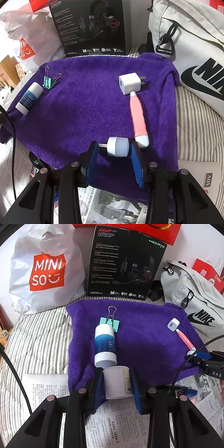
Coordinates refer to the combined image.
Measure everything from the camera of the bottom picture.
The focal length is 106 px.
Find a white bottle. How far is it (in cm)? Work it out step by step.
Location: (105, 346)
Opposite edges: (94, 346), (115, 345)
Apparent span = √((115 − 94)² + (346 − 345)²) = 21 px
Real span ≈ 3.3 cm
Distance from the camera = focal length × real span / apparent span = 106 × 3.3 / 21 = 16.7 cm
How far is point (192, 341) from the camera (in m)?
0.26
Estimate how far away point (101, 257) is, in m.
0.21
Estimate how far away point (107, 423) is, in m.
0.13
